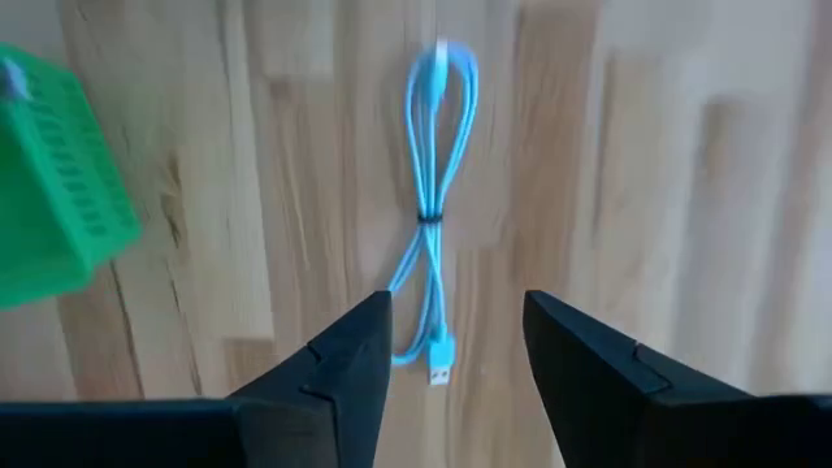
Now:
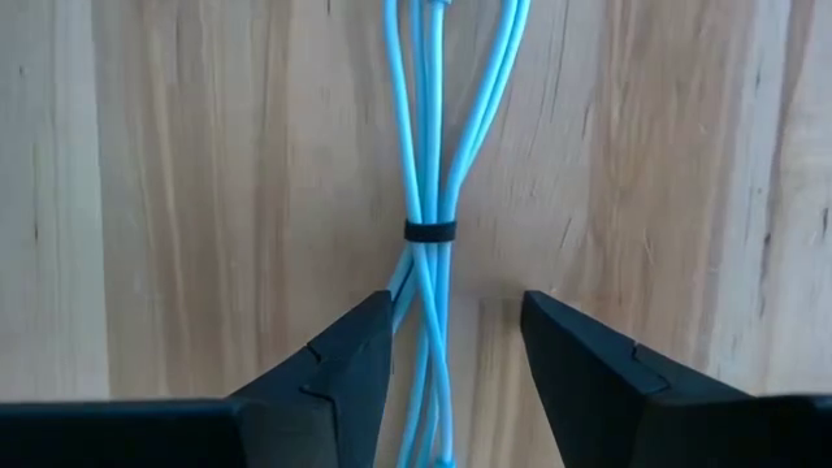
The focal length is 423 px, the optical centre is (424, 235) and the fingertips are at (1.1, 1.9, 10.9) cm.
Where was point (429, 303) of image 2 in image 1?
[430, 252]
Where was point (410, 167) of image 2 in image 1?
[419, 185]
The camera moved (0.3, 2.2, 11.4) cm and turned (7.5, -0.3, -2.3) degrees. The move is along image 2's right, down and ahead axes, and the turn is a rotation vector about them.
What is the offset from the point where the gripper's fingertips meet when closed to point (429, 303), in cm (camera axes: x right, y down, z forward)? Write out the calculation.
In image 1: (430, 252)
Lens distortion: small
Without the rotation = (430, 252) rotated by (-7.5, 0.3, 2.3) degrees = (430, 308)
Parallax in y = 308 - 303 = 5 px, too small to triangulate
Estimated depth: about 10.7 cm
Right of the camera = (x - centre x) * depth / focal length = (429 - 424) * 10.7 / 423 = 0.1 cm
Down from the camera = (y - centre y) * depth / focal length = (303 - 235) * 10.7 / 423 = 1.7 cm
Offset = (right, down, depth) - fingertips = (0.1, 1.7, 10.7) - (1.1, 1.9, 10.9) = (-1.0, -0.2, -0.2) cm
Would the fingertips close on that exact spot? yes
